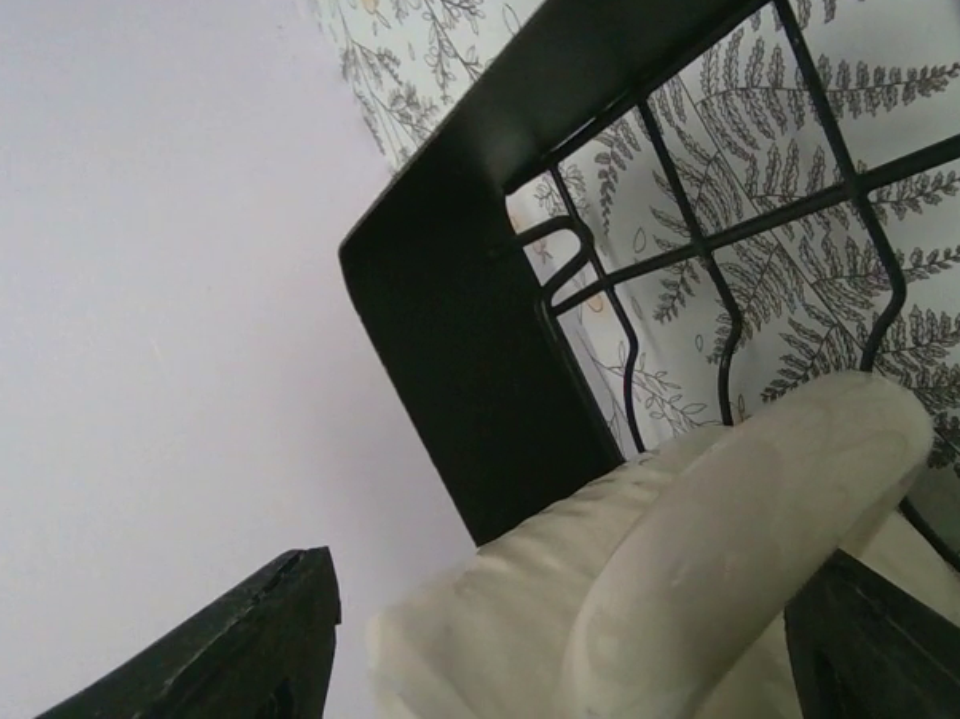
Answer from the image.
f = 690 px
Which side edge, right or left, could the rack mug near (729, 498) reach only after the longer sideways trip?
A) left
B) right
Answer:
A
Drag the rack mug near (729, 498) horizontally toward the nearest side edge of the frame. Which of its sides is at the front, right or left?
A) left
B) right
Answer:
B
